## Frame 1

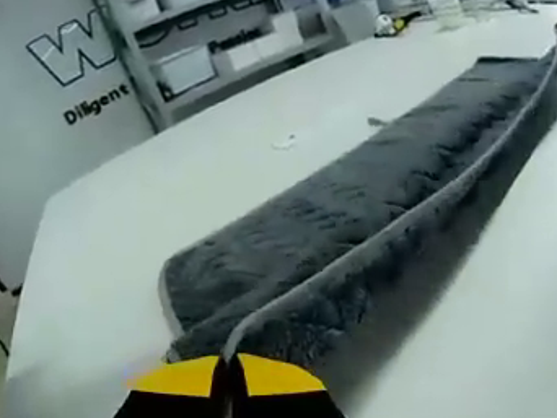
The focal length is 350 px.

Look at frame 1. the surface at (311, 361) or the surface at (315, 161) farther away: surface at (315, 161)
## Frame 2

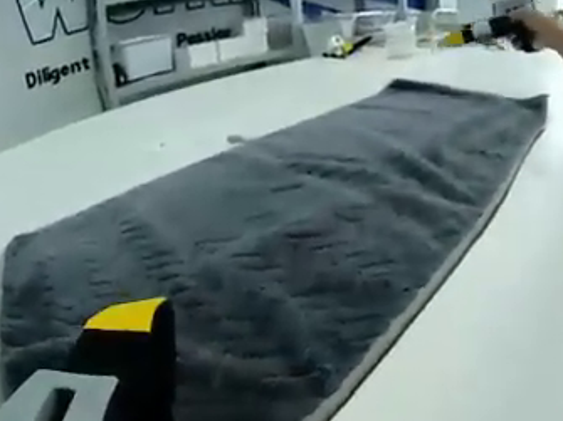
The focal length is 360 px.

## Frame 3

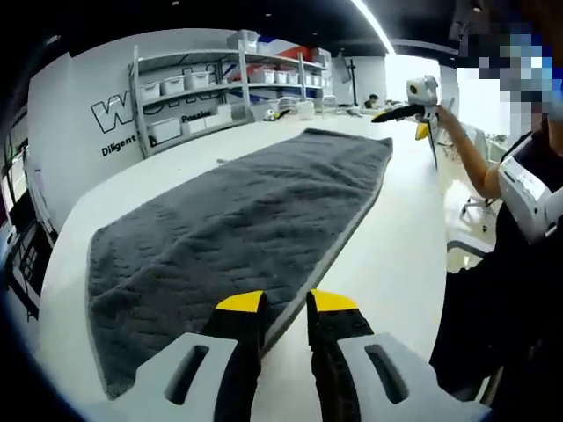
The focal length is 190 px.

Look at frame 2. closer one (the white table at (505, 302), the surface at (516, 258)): white table at (505, 302)
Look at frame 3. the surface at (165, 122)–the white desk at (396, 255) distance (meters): 2.475
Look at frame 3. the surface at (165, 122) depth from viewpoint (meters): 1.729
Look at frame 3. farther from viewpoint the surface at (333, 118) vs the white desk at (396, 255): surface at (333, 118)
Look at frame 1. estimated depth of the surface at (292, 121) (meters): 0.627
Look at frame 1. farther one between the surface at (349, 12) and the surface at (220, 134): surface at (349, 12)
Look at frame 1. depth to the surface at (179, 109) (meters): 2.532
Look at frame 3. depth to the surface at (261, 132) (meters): 0.816
